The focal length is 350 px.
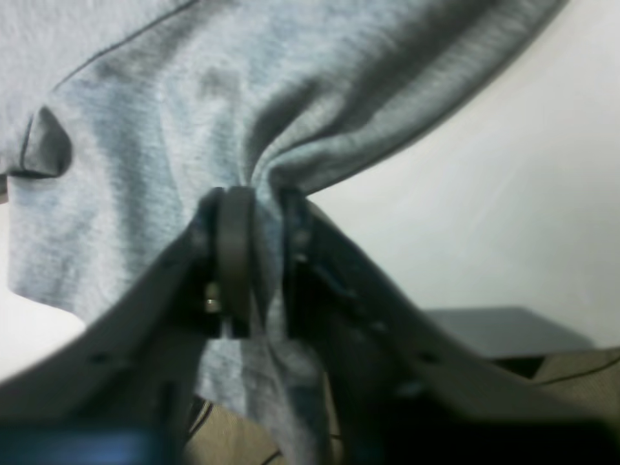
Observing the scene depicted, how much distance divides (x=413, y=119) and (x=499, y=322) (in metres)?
0.065

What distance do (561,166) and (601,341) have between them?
0.165 feet

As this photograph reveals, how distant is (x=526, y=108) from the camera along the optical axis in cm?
10.4

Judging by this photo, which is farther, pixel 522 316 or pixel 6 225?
pixel 6 225

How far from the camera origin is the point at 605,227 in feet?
0.334

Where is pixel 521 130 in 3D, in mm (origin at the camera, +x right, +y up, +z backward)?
(60, 29, -105)

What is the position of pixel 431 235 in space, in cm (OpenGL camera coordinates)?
(3.7, -0.1, -11.2)

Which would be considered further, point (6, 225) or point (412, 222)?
point (6, 225)

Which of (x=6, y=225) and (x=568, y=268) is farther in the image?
(x=6, y=225)

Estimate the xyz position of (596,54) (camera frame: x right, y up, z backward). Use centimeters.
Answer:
(7.6, 4.8, -9.9)

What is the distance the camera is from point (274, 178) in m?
0.110

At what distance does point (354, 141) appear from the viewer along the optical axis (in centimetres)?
10.9

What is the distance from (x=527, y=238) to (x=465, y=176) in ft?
0.081

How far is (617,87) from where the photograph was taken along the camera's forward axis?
0.323ft

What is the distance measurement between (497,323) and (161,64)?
144 millimetres

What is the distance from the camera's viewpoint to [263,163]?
0.112 m

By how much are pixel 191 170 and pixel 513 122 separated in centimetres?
10.0

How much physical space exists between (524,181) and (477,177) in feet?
0.040

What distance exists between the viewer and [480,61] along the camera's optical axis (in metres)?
0.101

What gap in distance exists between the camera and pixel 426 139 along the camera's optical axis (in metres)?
0.108

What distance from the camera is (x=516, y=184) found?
106mm
